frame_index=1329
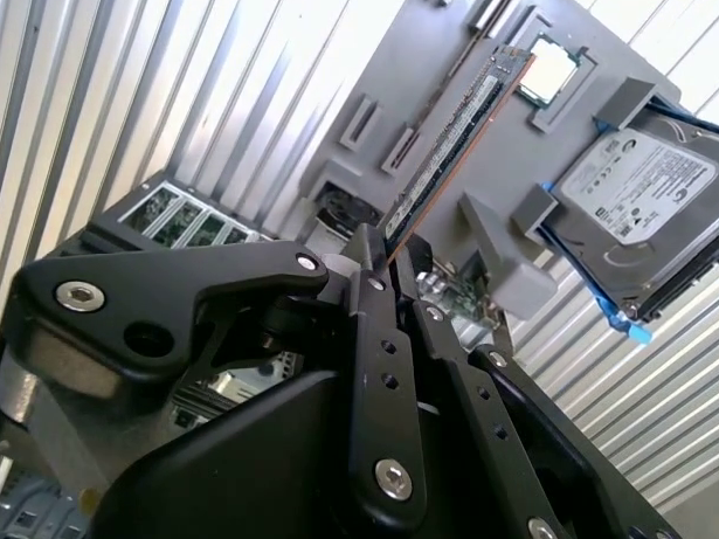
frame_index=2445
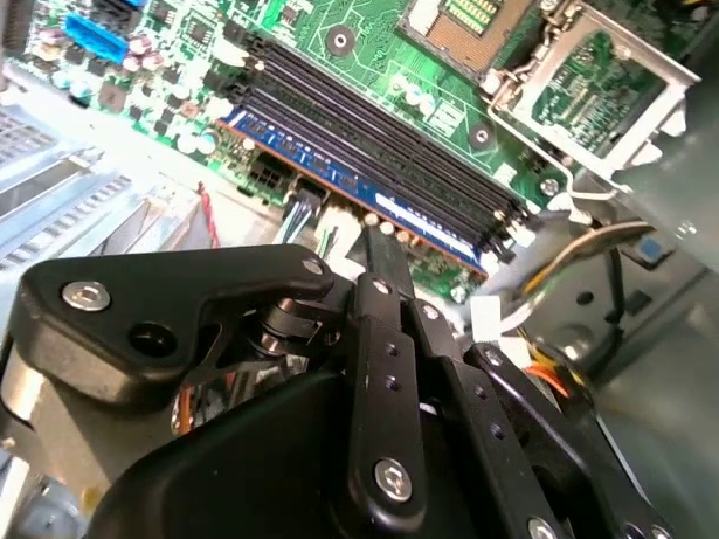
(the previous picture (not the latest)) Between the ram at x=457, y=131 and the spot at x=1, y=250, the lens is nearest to the ram at x=457, y=131.
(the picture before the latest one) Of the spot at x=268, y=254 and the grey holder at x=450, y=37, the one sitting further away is the grey holder at x=450, y=37.
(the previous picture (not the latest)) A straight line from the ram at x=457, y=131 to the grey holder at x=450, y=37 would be 22 centimetres long.
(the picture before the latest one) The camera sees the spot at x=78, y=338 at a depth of 6 centimetres.
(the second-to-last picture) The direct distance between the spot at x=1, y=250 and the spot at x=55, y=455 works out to 44 centimetres.
